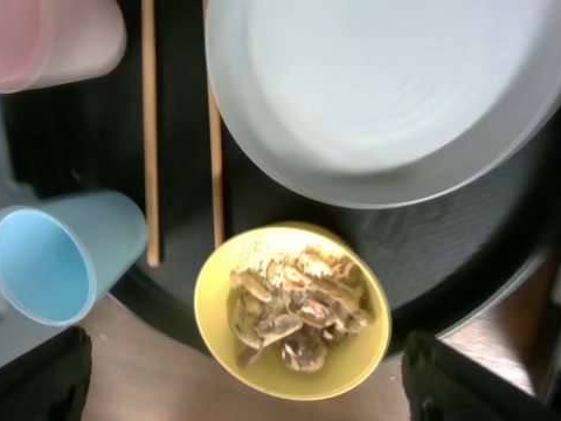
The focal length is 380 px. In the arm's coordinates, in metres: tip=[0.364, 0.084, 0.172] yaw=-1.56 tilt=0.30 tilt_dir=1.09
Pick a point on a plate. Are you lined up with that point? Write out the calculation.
Plate: pixel (383, 95)
Spot straight below the gripper: (312, 197)
Error right in the image ≈ 0.038 m
Error up in the image ≈ 0.062 m
Image right, in the arm's axes = (cos(yaw), sin(yaw)) = (cos(-1.56), sin(-1.56)) = (0.011, -1.000)
Image up, in the arm's axes = (-sin(yaw), cos(yaw)) = (1.000, 0.011)
Move = error right × image right + error up × image up = 0.038 × (0.011, -1.000) + 0.062 × (1.000, 0.011) = (0.062, -0.037) m
New position = tip + move = (0.364, 0.084) + (0.062, -0.037) = (0.426, 0.047) m
Distance to move = √(0.062² + (-0.037)²) = 0.072 m
Lined up (within 0.02 m)? 0.072 ≥ 0.02, so no
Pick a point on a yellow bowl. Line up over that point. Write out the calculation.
Yellow bowl: pixel (355, 356)
Spot straight below the gripper: (312, 197)
Error right in the image ≈ 0.034 m
Error up in the image ≈ -0.095 m
Image right, in the arm's axes = (cos(yaw), sin(yaw)) = (cos(-1.56), sin(-1.56)) = (0.011, -1.000)
Image up, in the arm's axes = (-sin(yaw), cos(yaw)) = (1.000, 0.011)
Move = error right × image right + error up × image up = 0.034 × (0.011, -1.000) + (-0.095) × (1.000, 0.011) = (-0.095, -0.035) m
New position = tip + move = (0.364, 0.084) + (-0.095, -0.035) = (0.269, 0.049) m
Distance to move = √((-0.095)² + (-0.035)²) = 0.101 m
Lined up before moving (within 0.02 m)? 0.101 ≥ 0.02, so no
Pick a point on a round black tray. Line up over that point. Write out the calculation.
Round black tray: pixel (451, 249)
Spot straight below the gripper: (312, 197)
Error right in the image ≈ 0.087 m
Error up in the image ≈ -0.030 m
Image right, in the arm's axes = (cos(yaw), sin(yaw)) = (cos(-1.56), sin(-1.56)) = (0.011, -1.000)
Image up, in the arm's axes = (-sin(yaw), cos(yaw)) = (1.000, 0.011)
Move = error right × image right + error up × image up = 0.087 × (0.011, -1.000) + (-0.030) × (1.000, 0.011) = (-0.029, -0.087) m
New position = tip + move = (0.364, 0.084) + (-0.029, -0.087) = (0.335, -0.003) m
Distance to move = √((-0.029)² + (-0.087)²) = 0.092 m
Lined up before moving (within 0.02 m)? 0.092 ≥ 0.02, so no
